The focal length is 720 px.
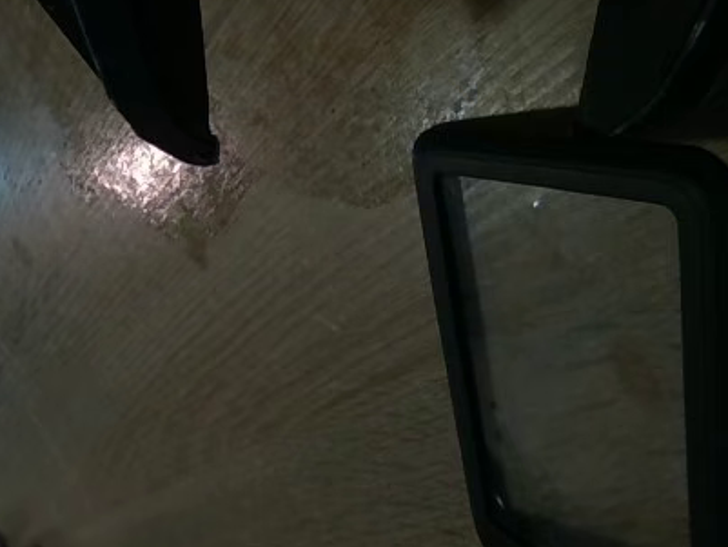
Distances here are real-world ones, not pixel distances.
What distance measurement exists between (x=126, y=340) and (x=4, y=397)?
172 mm

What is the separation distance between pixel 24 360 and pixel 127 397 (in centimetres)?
9.4

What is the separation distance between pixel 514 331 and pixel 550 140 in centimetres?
4.0

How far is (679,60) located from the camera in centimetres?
7.9

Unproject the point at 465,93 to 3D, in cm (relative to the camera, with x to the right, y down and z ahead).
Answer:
(1.7, -3.0, 12.0)

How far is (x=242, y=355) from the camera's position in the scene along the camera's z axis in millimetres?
203

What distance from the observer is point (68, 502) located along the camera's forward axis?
37.9 centimetres

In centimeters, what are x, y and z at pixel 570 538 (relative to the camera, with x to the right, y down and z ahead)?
(4.1, 5.2, 14.6)

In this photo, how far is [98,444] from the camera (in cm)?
31.1

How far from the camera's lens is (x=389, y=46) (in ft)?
0.41

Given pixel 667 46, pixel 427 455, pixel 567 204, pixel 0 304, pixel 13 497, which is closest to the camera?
pixel 667 46

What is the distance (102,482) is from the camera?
330 mm

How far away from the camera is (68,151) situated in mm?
218

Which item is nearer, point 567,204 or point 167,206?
point 567,204

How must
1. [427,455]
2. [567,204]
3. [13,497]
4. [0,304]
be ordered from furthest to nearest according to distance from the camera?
[13,497] → [0,304] → [427,455] → [567,204]

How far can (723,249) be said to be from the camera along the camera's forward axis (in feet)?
0.31

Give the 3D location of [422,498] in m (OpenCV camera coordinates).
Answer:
(0.014, 0.054, 0.177)

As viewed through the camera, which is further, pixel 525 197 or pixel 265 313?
pixel 265 313

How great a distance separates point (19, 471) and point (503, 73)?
40.4cm

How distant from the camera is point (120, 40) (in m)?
0.07

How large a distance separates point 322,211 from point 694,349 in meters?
0.08

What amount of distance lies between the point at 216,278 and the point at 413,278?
6.9 cm

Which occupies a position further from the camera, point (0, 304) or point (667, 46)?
point (0, 304)
